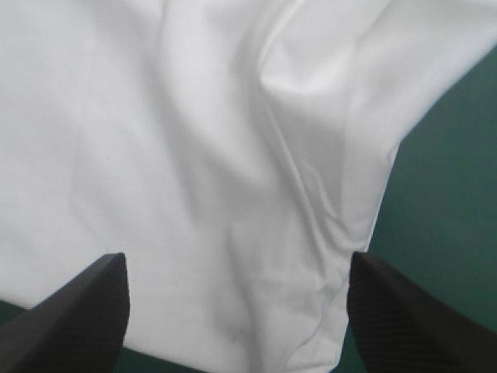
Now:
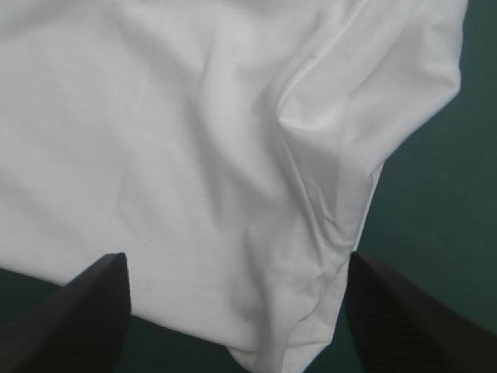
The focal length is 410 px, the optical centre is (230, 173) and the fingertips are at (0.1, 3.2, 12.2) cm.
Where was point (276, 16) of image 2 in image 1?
out of view
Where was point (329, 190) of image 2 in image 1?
[331, 176]
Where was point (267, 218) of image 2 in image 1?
[254, 214]
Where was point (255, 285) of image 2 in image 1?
[243, 300]
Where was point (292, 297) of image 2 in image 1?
[288, 318]
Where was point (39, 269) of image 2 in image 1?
out of view
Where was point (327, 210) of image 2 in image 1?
[329, 203]
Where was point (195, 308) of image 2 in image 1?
[171, 327]
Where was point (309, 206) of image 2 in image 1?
[305, 197]
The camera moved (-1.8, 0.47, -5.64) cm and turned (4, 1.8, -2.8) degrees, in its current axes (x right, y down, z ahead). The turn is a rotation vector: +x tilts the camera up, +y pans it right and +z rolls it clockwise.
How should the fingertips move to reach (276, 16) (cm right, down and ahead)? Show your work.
Match in image 1: out of view, so can't triangulate
Depth ≈ 24.1 cm
Right of the camera = (x - centre x) · depth / focal length = (276 - 230) · 24.1 / 410 = 2.7 cm
Down from the camera = (y - centre y) · depth / focal length = (16 - 173) · 24.1 / 410 = -9.2 cm
From the fingertips = (right, down, depth) - fingertips = (2.7, -9.2, 24.1) - (0.1, 3.2, 12.2) = (2.6, -12.4, 11.9) cm
Is that point where the fingertips would close? no
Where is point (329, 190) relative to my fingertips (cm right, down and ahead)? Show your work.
Match in image 1: (331, 176)
Lens distortion: small
Corrected for the turn = (331, 176) rotated by (-4, -1.8, 2.8) degrees = (317, 209)
Disparity in y = 209 - 190 = 19 px
Pixels from centre = 209 - 173 = 36 px
Depth = (focal length · move down - pixels from centre · move ahead) / disparity = (410 · 0.47 - 36 · (-5.64)) / 19 = (192.7 - (-203.04)) / 19 = 395.74 / 19 = 20.8 cm
Right of the camera = (x - centre x) · depth / focal length = (329 - 230) · 20.8 / 410 = 5.0 cm
Down from the camera = (y - centre y) · depth / focal length = (190 - 173) · 20.8 / 410 = 0.9 cm
From the fingertips = (right, down, depth) - fingertips = (5.0, 0.9, 20.8) - (0.1, 3.2, 12.2) = (4.9, -2.3, 8.6) cm
Is that point where the fingertips would close? no
